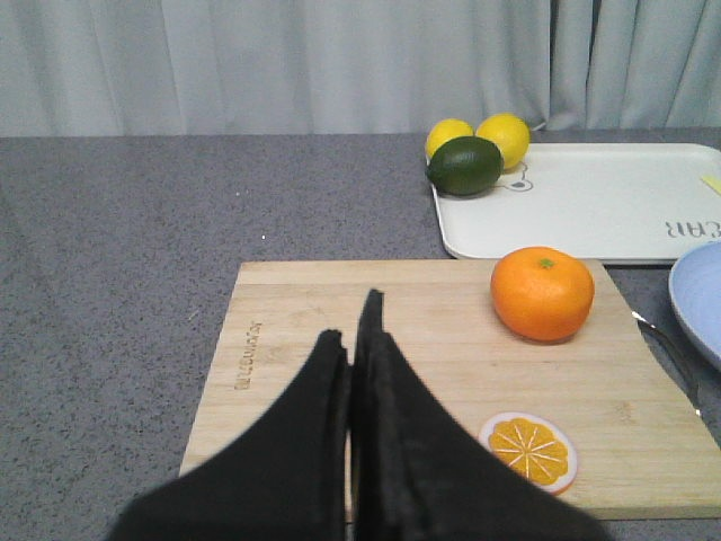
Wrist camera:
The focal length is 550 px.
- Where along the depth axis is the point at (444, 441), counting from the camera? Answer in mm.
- 77 millimetres
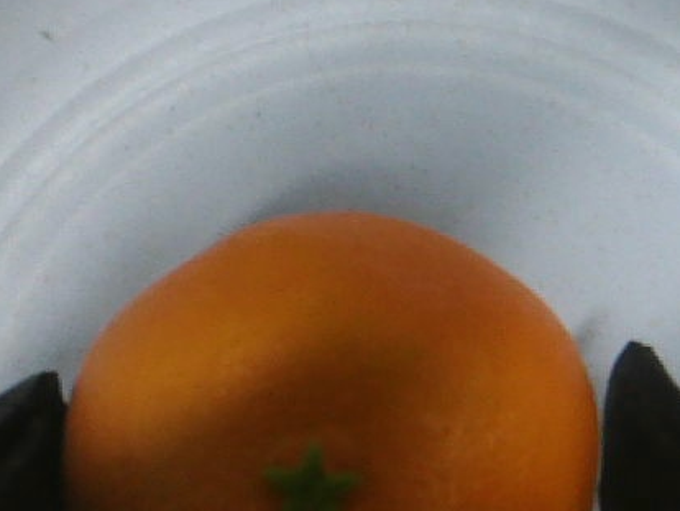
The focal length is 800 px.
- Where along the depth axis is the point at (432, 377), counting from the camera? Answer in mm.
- 90 millimetres
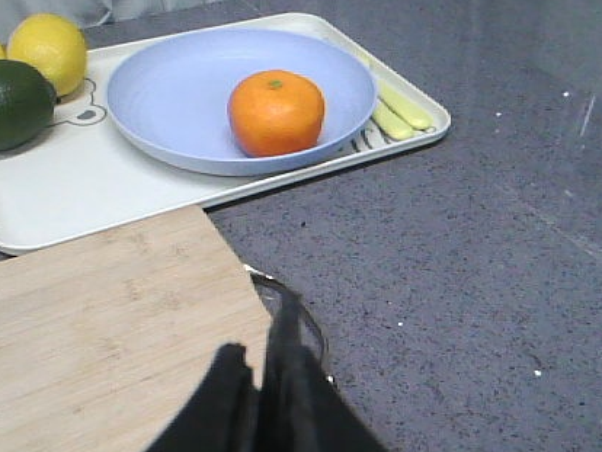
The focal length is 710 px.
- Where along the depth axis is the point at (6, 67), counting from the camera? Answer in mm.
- 539 millimetres
